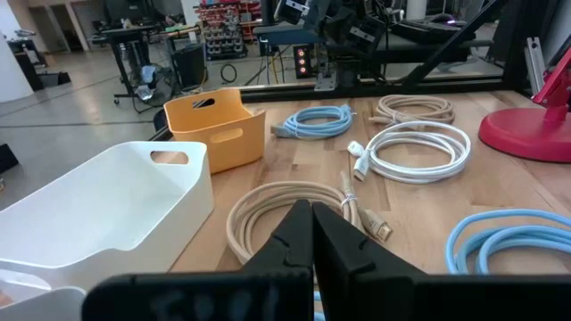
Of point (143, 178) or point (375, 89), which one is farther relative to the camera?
point (375, 89)

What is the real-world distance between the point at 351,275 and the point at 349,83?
69.4 cm

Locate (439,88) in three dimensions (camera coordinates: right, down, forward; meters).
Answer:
(0.352, -0.174, 0.667)

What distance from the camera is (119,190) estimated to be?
0.350 meters

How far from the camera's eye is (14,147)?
2.579m

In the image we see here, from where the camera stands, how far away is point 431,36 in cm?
115.0

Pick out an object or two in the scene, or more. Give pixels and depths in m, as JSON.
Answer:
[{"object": "blue coil", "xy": [508, 245], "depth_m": 0.228}]

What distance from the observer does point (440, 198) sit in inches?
12.09

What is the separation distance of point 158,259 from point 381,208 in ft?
0.722

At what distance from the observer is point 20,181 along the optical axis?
2077 millimetres

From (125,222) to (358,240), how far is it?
31.8cm

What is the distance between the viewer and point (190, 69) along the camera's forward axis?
3.356 meters

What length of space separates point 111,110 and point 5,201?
1473 mm

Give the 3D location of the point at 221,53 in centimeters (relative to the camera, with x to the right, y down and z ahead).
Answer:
(-90.5, -149.3, 391.8)

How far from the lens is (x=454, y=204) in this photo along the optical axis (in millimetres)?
296

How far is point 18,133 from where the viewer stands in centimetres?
285.1

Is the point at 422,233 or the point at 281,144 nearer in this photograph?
the point at 422,233

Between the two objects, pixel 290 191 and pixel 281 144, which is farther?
pixel 281 144
